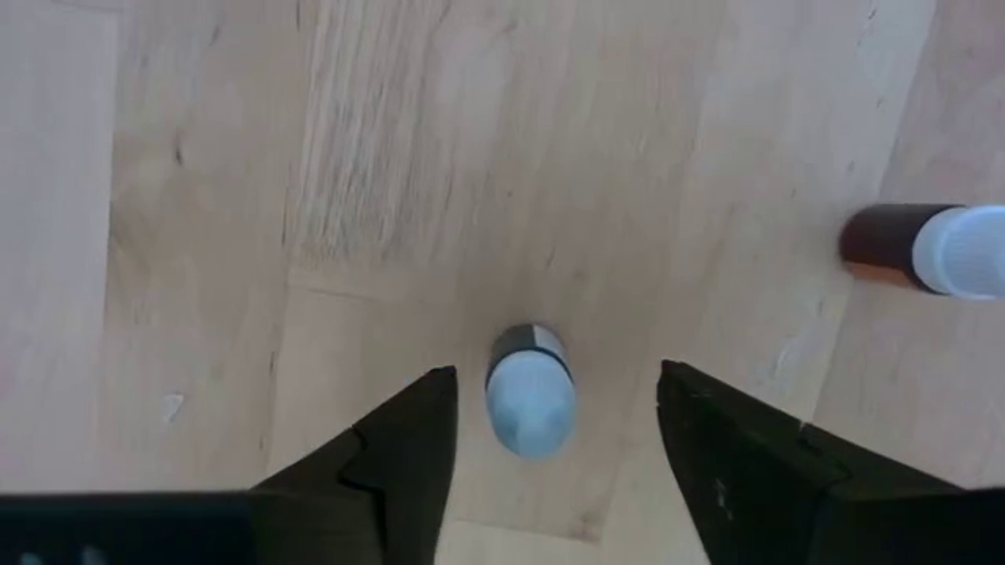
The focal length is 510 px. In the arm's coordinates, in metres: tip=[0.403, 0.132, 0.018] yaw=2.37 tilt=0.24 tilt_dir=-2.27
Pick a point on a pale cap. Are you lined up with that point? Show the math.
Pale cap: pixel (528, 390)
Spot straight below the gripper: (553, 376)
Offset right in the picture: about -0.006 m
Offset up in the picture: about 0.003 m
Picture right, in the arm's axes = (cos(yaw), sin(yaw)) = (cos(2.37), sin(2.37)) = (-0.717, 0.697)
Picture up, in the arm's axes = (-sin(yaw), cos(yaw)) = (-0.697, -0.717)
Move = offset right * picture right + offset up * picture up = -0.006 * (-0.717, 0.697) + 0.003 * (-0.697, -0.717) = (0.002, -0.006) m
New position = tip + move = (0.403, 0.132) + (0.002, -0.006) = (0.405, 0.126) m
Length of the move = sqrt(0.002^2 + (-0.006)^2) = 0.006 m
Lined up (within 0.02 m)? 0.006 < 0.02, so yes
